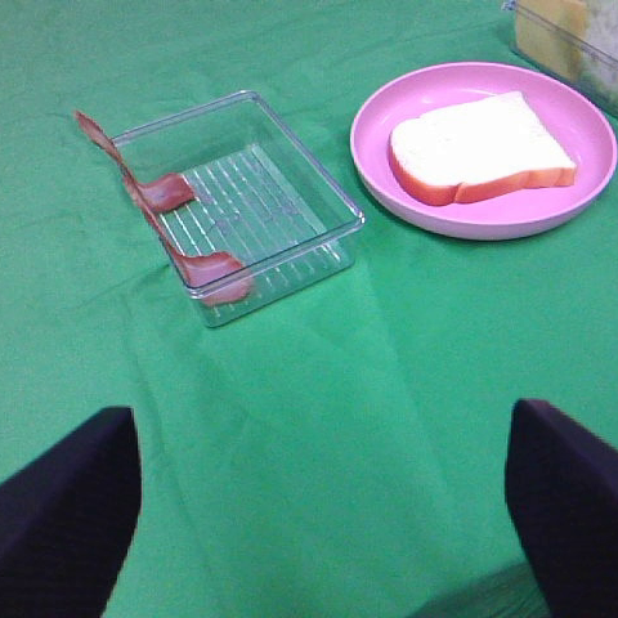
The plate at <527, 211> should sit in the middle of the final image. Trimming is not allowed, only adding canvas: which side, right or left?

Right.

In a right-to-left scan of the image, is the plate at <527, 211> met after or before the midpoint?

Before.

